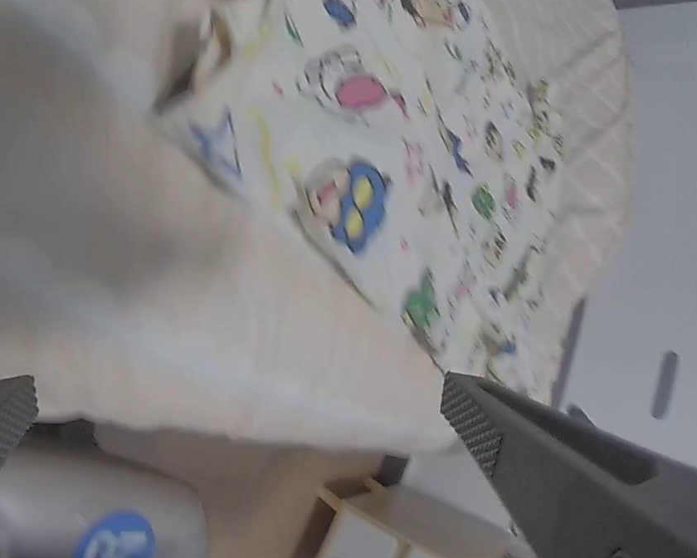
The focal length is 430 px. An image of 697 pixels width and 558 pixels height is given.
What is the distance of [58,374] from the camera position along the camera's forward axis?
14.5cm

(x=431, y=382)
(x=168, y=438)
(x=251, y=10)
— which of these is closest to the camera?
(x=251, y=10)

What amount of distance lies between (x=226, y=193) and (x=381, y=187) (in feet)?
0.250

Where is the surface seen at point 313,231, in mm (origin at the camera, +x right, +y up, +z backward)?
(-16, 22, -205)

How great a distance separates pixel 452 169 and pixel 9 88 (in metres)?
0.260

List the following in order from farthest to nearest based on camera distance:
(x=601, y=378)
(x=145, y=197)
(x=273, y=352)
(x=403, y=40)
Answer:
(x=601, y=378) → (x=403, y=40) → (x=273, y=352) → (x=145, y=197)

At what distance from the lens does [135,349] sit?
0.533 ft

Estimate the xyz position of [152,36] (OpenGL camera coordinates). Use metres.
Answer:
(-0.070, 0.088, -0.130)

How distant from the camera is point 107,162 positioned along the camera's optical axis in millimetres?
130

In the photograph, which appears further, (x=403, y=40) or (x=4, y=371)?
(x=403, y=40)

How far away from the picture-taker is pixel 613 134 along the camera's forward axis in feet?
2.701

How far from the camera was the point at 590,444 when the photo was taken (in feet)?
0.232

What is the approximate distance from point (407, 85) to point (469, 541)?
113.5 cm

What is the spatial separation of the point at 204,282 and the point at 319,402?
5.23 inches

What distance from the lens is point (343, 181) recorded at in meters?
0.186

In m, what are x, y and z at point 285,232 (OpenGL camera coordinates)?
(-0.030, 0.022, -0.209)

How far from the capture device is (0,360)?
125mm

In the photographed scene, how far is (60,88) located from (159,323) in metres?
0.100

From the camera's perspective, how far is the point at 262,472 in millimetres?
929

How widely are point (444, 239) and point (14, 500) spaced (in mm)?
406

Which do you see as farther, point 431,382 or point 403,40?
point 431,382

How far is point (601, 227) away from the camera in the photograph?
0.845 meters

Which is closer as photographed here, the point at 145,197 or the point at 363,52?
the point at 145,197
